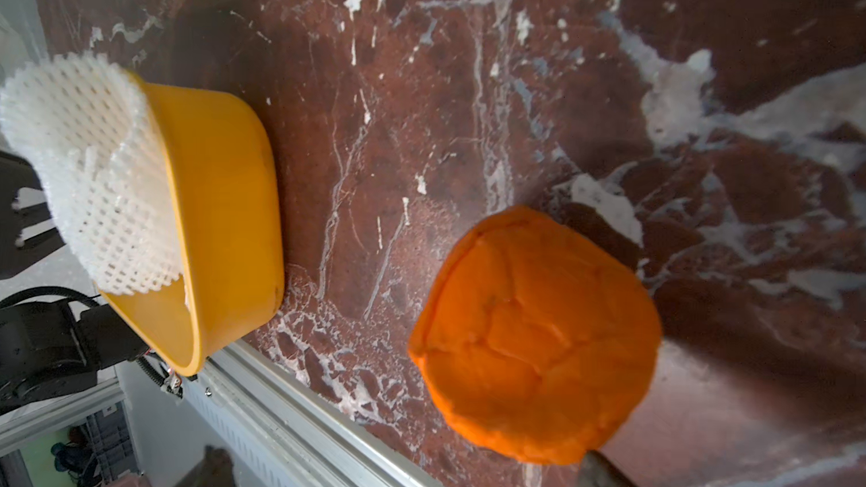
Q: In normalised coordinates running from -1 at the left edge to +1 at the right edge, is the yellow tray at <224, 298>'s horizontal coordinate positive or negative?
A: Negative
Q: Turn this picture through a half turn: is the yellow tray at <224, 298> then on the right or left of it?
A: Right
